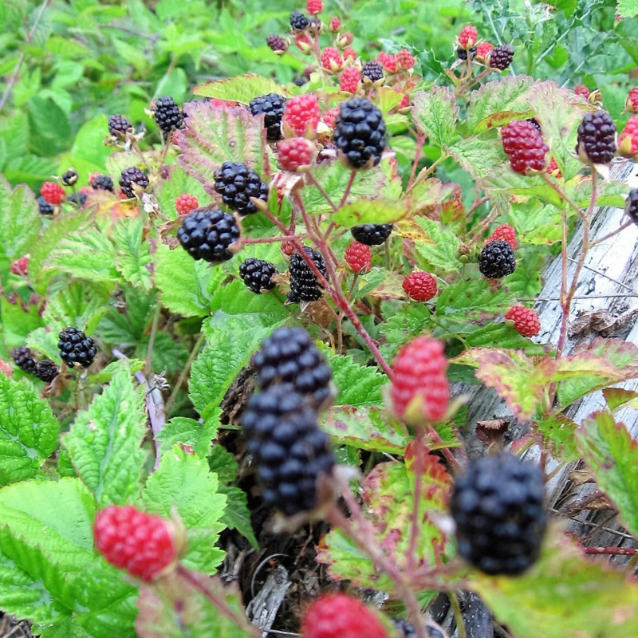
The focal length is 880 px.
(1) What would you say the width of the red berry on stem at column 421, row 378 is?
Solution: 10 millimeters
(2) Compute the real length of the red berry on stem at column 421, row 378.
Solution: 15 millimeters
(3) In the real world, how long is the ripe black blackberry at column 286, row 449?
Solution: 22 millimeters
